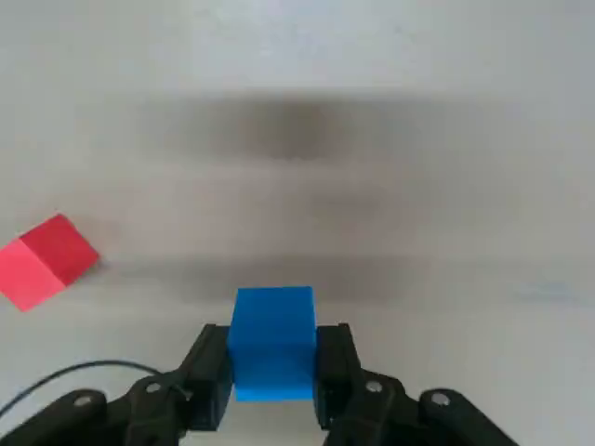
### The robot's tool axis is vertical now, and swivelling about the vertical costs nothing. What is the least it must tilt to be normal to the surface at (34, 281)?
0°

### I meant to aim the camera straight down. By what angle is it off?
23°

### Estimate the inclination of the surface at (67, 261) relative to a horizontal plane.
89°

